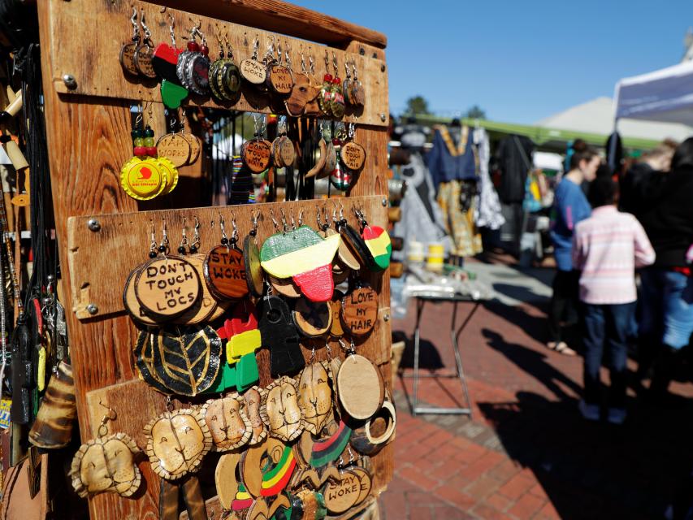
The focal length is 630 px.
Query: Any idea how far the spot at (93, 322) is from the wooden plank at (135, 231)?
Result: 4.2 in.
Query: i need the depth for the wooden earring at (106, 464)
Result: 27.3 in.
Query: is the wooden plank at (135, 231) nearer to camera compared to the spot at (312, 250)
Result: Yep.
